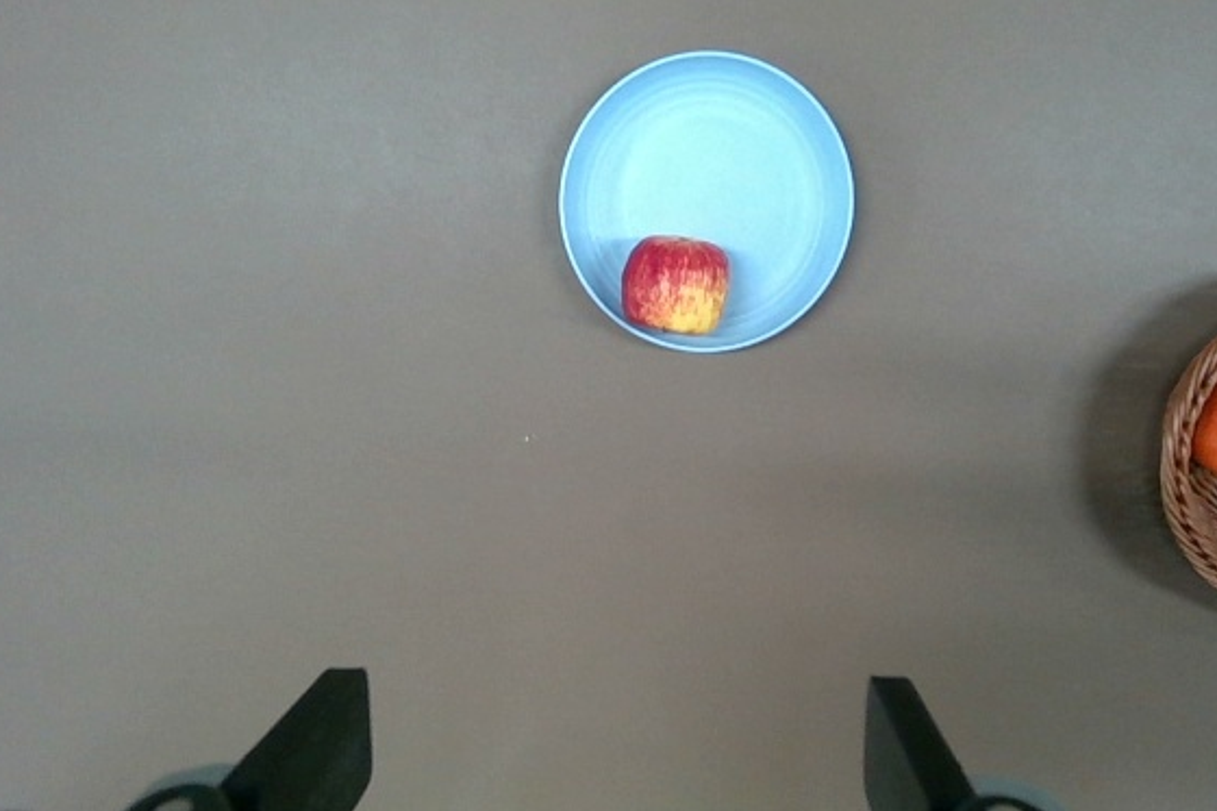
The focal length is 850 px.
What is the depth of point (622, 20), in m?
0.571
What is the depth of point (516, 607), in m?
0.659
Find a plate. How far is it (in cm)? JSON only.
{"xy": [711, 148], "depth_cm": 57.9}
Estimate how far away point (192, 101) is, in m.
0.589
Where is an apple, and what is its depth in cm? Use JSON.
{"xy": [676, 277], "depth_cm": 53.7}
